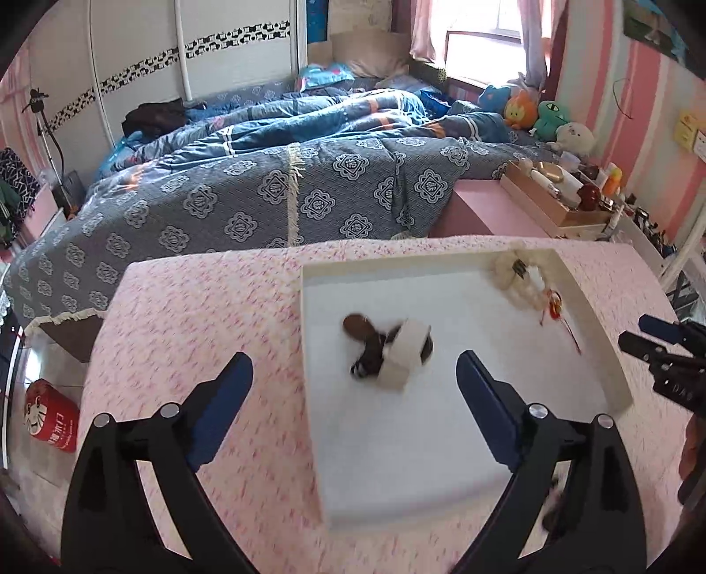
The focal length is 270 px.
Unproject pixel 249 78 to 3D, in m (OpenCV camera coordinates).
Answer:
(-0.867, -1.712, 1.711)

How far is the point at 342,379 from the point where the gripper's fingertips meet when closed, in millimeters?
104

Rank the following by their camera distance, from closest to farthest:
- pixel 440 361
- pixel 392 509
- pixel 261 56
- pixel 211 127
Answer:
pixel 392 509 → pixel 440 361 → pixel 211 127 → pixel 261 56

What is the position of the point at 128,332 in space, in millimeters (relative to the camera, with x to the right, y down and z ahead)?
(-264, 59, 236)

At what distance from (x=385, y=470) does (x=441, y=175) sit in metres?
0.624

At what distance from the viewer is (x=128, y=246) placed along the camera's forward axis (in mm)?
511

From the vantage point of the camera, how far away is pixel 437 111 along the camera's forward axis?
4.399 feet

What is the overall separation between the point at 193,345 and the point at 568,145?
1253 mm

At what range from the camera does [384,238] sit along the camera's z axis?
72.4 cm

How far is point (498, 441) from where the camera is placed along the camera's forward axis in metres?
0.067

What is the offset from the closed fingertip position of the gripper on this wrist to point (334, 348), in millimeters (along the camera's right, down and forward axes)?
(-16, 25, 110)

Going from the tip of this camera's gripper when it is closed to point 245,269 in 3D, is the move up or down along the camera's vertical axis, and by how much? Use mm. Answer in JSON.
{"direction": "up", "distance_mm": 49}

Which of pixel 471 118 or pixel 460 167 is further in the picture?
pixel 471 118

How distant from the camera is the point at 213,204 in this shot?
1.741 ft

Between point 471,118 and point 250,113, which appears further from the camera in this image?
point 250,113

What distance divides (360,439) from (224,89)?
2.553 metres

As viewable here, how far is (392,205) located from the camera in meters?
0.660

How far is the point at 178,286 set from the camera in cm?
28.3

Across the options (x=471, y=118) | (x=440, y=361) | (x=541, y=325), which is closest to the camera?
(x=440, y=361)

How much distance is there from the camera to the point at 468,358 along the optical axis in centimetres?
10.2

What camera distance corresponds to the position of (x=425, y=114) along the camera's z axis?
1.198m

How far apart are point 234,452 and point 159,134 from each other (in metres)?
1.975

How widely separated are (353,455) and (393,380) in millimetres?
68

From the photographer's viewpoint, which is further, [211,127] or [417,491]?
[211,127]

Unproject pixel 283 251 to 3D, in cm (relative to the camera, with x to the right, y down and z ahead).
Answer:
(-8.3, -3.7, 32.2)

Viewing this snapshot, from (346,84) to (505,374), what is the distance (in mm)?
2128

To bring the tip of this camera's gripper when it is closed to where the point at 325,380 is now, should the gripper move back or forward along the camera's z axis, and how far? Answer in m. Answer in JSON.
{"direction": "forward", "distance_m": 0.090}
